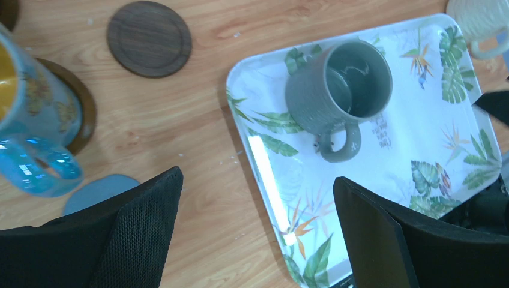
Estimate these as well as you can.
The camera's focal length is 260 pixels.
Query: If this photo were rotated 90 degrees clockwise, would the blue butterfly mug end up nearer the bottom or top?
Result: Top
Query: Which gripper side, right or left, should face away from the blue butterfly mug for a sideways push, as the camera sees it?
Result: Right
